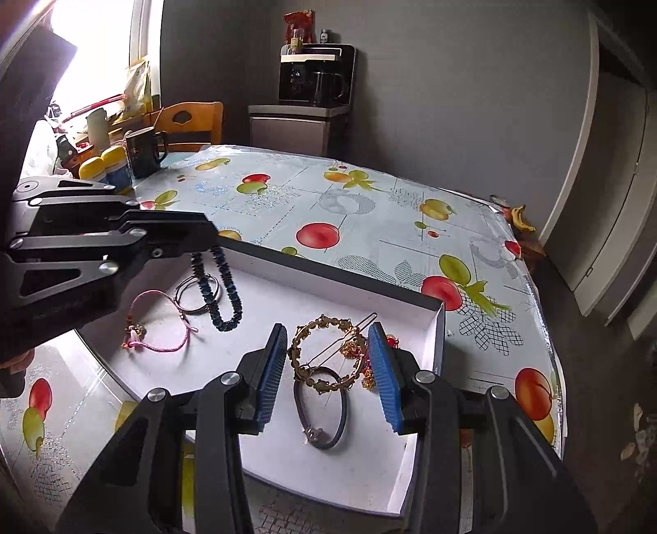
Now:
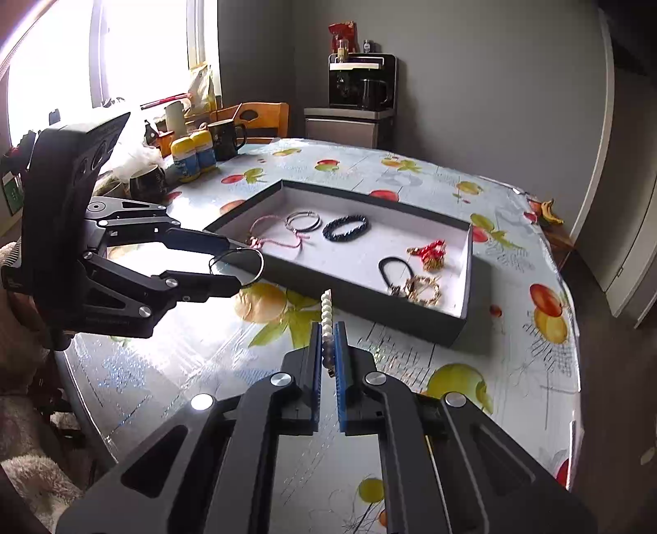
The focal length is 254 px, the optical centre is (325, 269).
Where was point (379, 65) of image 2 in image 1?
[335, 56]
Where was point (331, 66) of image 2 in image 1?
[282, 58]
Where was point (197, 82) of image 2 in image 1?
[134, 81]
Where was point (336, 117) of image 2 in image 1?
[284, 115]
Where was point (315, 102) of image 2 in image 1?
[263, 98]
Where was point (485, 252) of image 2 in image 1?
[459, 328]
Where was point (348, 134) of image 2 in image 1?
[295, 134]
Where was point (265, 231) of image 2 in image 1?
[148, 311]
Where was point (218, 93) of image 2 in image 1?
[156, 91]
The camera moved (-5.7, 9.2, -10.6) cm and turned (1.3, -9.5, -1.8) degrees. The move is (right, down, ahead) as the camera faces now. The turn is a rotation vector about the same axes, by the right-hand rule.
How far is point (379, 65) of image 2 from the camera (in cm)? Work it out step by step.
In image 1: (335, 56)
Lens distortion: too large to triangulate
Depth ≈ 96.3 cm
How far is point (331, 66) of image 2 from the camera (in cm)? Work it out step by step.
In image 1: (282, 58)
Lens distortion: too large to triangulate
Depth ≈ 107.1 cm
